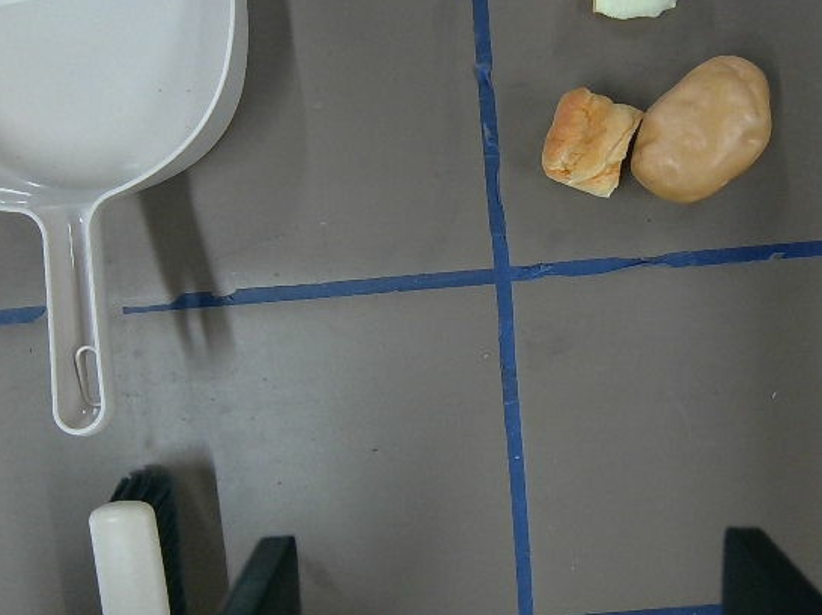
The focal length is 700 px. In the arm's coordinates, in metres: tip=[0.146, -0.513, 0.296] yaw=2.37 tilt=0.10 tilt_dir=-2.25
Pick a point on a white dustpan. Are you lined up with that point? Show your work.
White dustpan: pixel (107, 48)
Going straight down, the gripper lands at: (477, 377)
Offset right in the picture: about -0.231 m
Offset up in the picture: about 0.216 m
Picture right, in the arm's axes = (cos(yaw), sin(yaw)) = (cos(2.37), sin(2.37)) = (-0.717, 0.697)
Picture up, in the arm's axes = (-sin(yaw), cos(yaw)) = (-0.697, -0.717)
Move = offset right * picture right + offset up * picture up = -0.231 * (-0.717, 0.697) + 0.216 * (-0.697, -0.717) = (0.015, -0.316) m
New position = tip + move = (0.146, -0.513) + (0.015, -0.316) = (0.161, -0.829) m
Length of the move = sqrt(0.015^2 + (-0.316)^2) = 0.316 m
Lined up (within 0.02 m)? 0.316 >= 0.02, so no
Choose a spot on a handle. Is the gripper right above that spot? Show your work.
Handle: pixel (74, 280)
Going straight down, the gripper lands at: (477, 377)
Offset right in the picture: about -0.223 m
Offset up in the picture: about 0.067 m
Picture right, in the arm's axes = (cos(yaw), sin(yaw)) = (cos(2.37), sin(2.37)) = (-0.717, 0.697)
Picture up, in the arm's axes = (-sin(yaw), cos(yaw)) = (-0.697, -0.717)
Move = offset right * picture right + offset up * picture up = -0.223 * (-0.717, 0.697) + 0.067 * (-0.697, -0.717) = (0.113, -0.203) m
New position = tip + move = (0.146, -0.513) + (0.113, -0.203) = (0.259, -0.716) m
Length of the move = sqrt(0.113^2 + (-0.203)^2) = 0.232 m
Lined up (within 0.02 m)? 0.232 >= 0.02, so no
